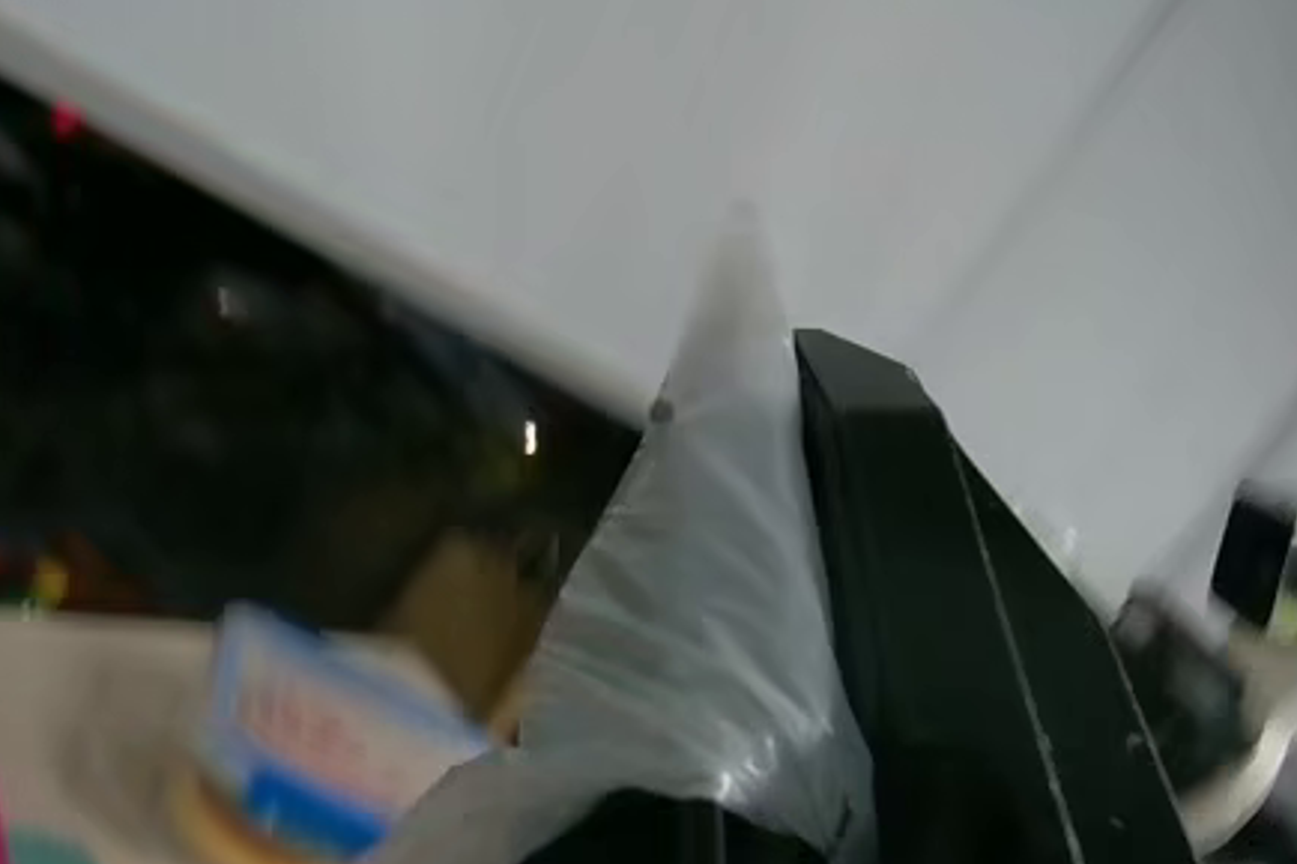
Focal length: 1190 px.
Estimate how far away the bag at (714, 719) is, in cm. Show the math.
Physical span ≈ 2.1 cm
Opposite edges: (545, 621), (870, 811)
Apparent span = √((870 - 545)² + (811 - 621)²) = 376 px
Depth = focal length × physical span / apparent span = 1190 × 2.1 / 376 = 6.6 cm
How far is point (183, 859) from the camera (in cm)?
52.2
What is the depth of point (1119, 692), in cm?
6.1
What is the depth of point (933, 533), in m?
0.07
